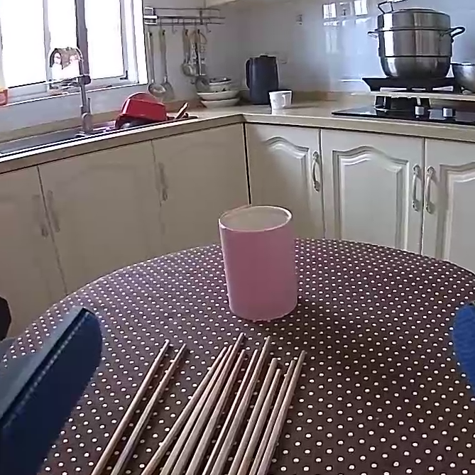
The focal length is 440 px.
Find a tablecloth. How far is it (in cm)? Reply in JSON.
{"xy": [380, 422], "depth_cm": 31.2}
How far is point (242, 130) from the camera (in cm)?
182.2
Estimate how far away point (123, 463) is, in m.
0.270
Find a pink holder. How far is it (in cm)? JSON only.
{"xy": [260, 262], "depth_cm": 46.3}
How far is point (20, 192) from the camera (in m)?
1.205
